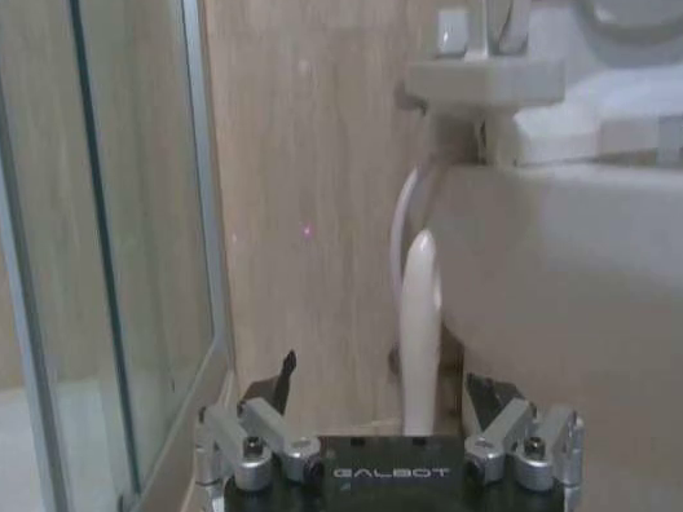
The distance between the lens and the spot at pixel [511, 88] is 13.4 inches.
Comparing the spot at pixel [347, 124] and the spot at pixel [525, 88], the more distant object is the spot at pixel [347, 124].
As for the spot at pixel [615, 58] and the spot at pixel [205, 274], the farther away is the spot at pixel [205, 274].
In this image, the depth of the spot at pixel [202, 56] is roughly 27.8 inches.
